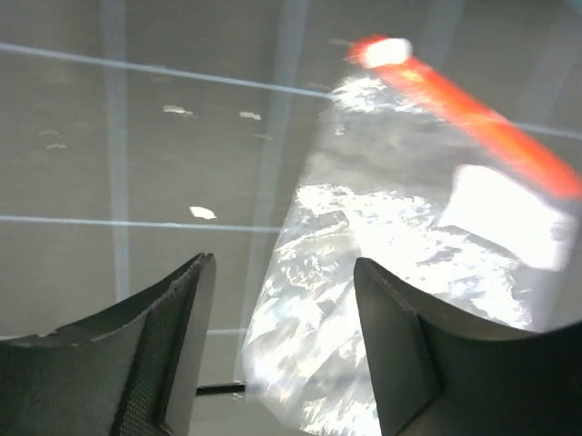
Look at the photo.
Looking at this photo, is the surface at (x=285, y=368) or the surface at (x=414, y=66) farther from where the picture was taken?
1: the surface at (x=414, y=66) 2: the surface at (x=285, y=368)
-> 2: the surface at (x=285, y=368)
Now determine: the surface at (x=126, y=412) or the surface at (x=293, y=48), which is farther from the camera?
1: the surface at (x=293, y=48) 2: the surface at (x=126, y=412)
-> 1: the surface at (x=293, y=48)
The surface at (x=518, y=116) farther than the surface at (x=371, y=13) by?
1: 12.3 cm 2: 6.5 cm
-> 2: 6.5 cm
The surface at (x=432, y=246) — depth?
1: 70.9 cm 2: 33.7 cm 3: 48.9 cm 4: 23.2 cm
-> 2: 33.7 cm
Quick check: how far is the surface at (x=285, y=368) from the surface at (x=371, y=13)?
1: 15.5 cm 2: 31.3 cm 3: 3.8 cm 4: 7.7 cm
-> 2: 31.3 cm
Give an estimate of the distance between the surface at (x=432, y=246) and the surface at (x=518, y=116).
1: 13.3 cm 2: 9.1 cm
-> 1: 13.3 cm
